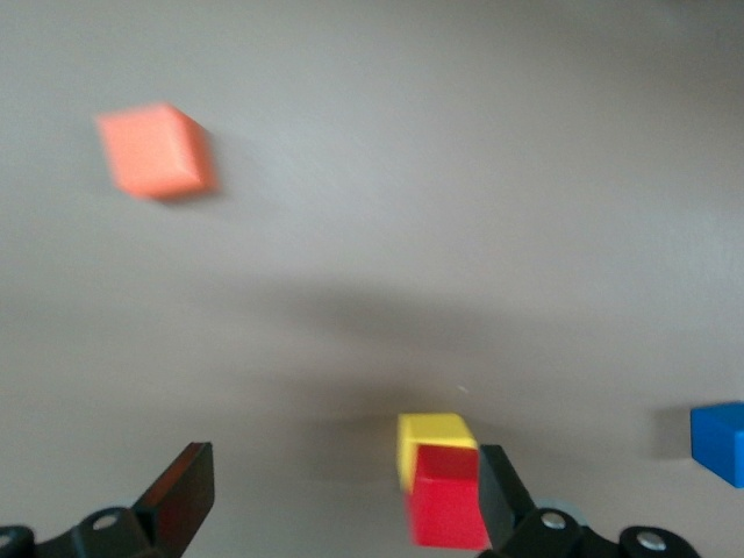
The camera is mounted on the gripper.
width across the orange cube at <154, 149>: 75 millimetres
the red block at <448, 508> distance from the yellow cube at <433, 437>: 65 millimetres
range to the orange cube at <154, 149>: 302 millimetres
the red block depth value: 280 millimetres
